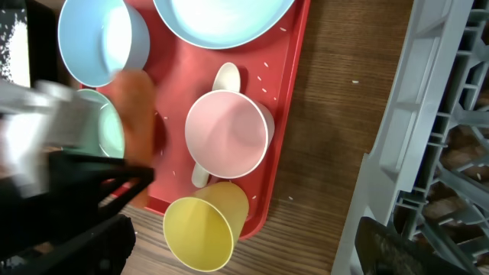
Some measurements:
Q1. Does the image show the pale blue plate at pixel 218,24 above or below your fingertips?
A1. The pale blue plate at pixel 218,24 appears above the fingertips in the image.

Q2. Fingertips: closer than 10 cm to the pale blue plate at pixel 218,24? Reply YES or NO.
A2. NO

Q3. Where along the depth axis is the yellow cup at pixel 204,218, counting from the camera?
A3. It's about 29.6 cm away.

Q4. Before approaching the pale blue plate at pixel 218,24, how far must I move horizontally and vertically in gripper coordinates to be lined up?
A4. Move the gripper 2.9 cm left and 7.1 cm up.

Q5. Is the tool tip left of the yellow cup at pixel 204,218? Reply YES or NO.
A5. NO

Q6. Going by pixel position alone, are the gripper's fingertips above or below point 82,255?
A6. The gripper's fingertips appear above point 82,255 in the image.

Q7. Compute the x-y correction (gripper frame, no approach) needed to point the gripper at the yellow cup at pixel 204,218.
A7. The sideways and vertical offset from the gripper's axis to the yellow cup at pixel 204,218 is 4.6 cm left and 14.1 cm down.

